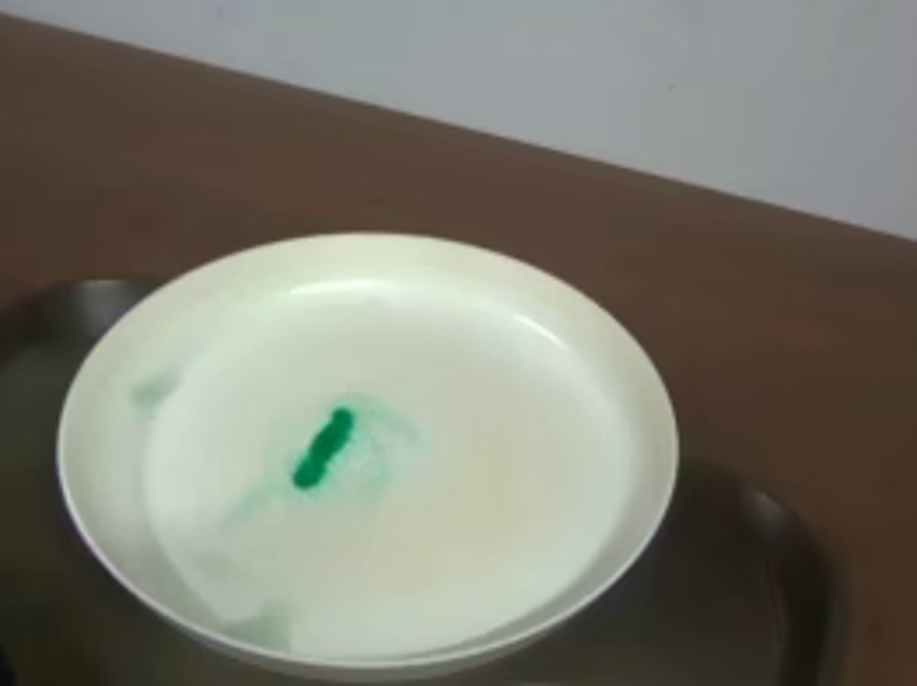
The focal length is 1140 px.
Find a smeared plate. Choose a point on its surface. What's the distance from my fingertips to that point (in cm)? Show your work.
Where the fingertips would meet: pixel (529, 678), depth ≈ 9.5 cm
Smeared plate: pixel (369, 418), depth ≈ 39.6 cm
Ahead = object depth - fingertip depth = 39.6 - 9.5 = 30.1 cm
Right of the fingertips ≈ -5.7 cm
Down from the fingertips ≈ 2.0 cm
Distance = √(ahead² + right² + down²) = √(30.1² + (-5.7)² + 2.0²) = 30.7 cm
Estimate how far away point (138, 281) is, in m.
0.450
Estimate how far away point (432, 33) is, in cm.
63.9
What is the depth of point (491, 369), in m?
0.424
